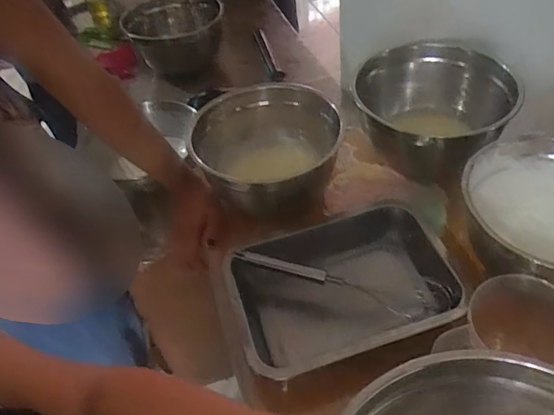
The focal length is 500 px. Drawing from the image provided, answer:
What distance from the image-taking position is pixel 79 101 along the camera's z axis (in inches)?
26.74

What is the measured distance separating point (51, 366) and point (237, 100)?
0.515 metres

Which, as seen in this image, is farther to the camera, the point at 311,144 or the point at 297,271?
the point at 311,144

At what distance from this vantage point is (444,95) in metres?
0.806

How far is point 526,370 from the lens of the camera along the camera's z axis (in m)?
0.387

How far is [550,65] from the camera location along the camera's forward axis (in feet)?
3.194

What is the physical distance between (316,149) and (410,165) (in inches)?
5.56

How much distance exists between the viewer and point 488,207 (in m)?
0.599

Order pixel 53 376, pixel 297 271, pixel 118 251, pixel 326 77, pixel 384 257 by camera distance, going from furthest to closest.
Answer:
pixel 326 77 > pixel 118 251 > pixel 384 257 > pixel 297 271 > pixel 53 376

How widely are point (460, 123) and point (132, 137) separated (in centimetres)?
49.0

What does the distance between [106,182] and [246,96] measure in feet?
1.207

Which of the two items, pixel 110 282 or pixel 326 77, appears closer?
pixel 110 282

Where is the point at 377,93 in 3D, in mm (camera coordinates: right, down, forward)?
(158, -179, 783)

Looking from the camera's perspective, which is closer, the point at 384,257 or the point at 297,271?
the point at 297,271

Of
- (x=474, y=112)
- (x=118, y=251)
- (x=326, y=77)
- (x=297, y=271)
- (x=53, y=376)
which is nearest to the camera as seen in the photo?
(x=53, y=376)

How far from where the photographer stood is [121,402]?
331 millimetres

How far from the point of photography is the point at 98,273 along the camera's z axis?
998 millimetres

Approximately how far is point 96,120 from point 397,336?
482mm

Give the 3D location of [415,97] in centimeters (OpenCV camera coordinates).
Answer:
(22.9, -18.2, 81.5)

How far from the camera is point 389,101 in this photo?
79.6cm

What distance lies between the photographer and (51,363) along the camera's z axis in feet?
1.106

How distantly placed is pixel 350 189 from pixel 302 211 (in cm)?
8.4

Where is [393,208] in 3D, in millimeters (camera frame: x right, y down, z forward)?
(152, 2, 648)
